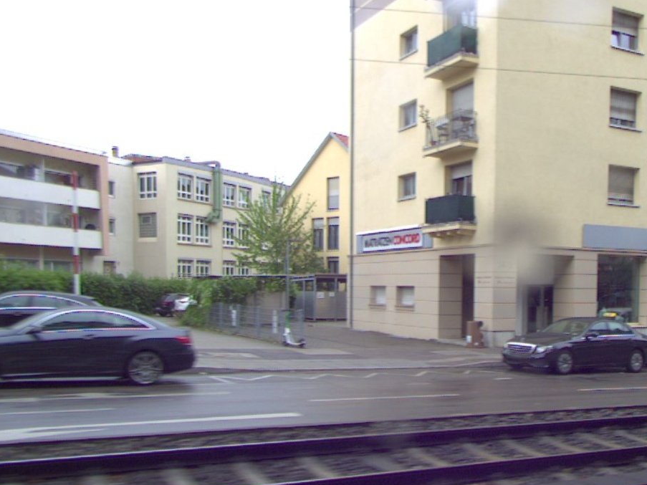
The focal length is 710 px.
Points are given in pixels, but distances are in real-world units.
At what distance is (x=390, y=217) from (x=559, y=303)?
782 cm

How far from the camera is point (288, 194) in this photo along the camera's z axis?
177ft

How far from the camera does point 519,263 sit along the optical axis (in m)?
27.8

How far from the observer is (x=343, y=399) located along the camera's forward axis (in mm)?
12629

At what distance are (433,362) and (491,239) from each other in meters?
6.10

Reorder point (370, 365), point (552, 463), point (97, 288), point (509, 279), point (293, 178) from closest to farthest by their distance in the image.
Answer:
point (552, 463), point (370, 365), point (509, 279), point (97, 288), point (293, 178)

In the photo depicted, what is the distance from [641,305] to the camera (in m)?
26.4

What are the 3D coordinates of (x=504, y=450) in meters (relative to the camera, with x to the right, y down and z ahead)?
(2.20, 2.42, 8.22)

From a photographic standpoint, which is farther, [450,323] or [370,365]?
[450,323]

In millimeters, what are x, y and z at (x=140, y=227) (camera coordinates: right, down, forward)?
(-13798, -986, 55378)

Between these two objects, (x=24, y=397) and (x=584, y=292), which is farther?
(x=584, y=292)

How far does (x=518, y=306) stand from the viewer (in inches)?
1098

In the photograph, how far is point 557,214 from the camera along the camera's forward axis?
80.8ft

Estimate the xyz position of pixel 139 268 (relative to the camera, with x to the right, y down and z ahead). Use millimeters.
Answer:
(-13814, 1957, 54908)

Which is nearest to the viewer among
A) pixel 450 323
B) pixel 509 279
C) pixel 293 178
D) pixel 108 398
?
pixel 108 398

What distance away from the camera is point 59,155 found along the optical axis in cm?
5065

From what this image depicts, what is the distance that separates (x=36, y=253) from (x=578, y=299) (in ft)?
121

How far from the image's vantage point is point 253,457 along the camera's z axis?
7.69 m

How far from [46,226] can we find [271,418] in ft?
135

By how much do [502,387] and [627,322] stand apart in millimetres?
13711

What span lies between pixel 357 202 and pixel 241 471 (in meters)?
25.6

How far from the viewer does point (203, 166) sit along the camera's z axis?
190 ft

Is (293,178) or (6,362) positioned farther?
(293,178)
